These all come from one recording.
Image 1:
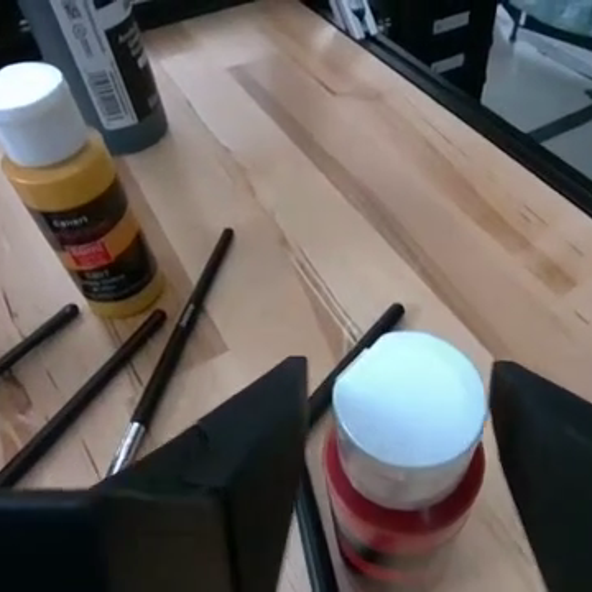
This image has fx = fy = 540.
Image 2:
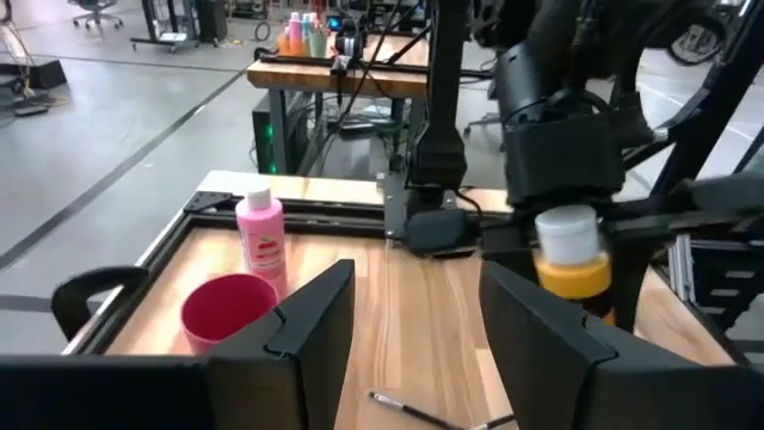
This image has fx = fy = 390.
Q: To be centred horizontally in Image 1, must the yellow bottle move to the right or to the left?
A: Right.
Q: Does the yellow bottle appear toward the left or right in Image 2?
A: Right.
